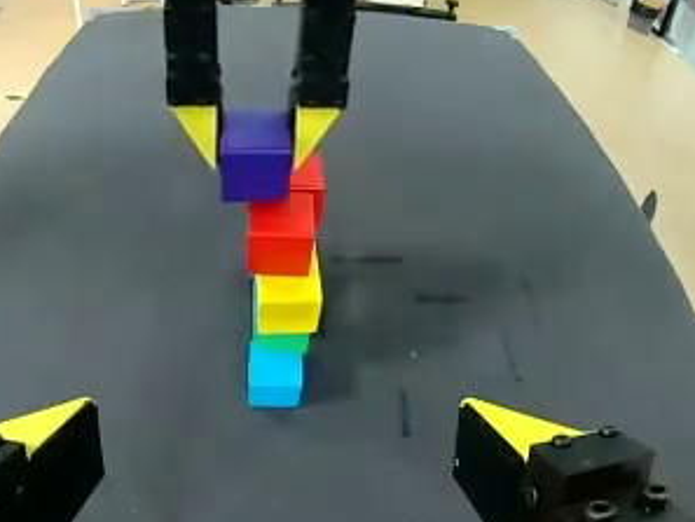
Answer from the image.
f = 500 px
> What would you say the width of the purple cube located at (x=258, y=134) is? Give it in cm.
2.9
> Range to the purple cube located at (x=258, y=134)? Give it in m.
0.208
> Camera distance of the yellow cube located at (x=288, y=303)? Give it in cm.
23.5
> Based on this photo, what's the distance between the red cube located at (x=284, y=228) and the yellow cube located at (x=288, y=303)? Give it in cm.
3.7
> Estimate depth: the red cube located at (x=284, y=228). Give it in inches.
8.9
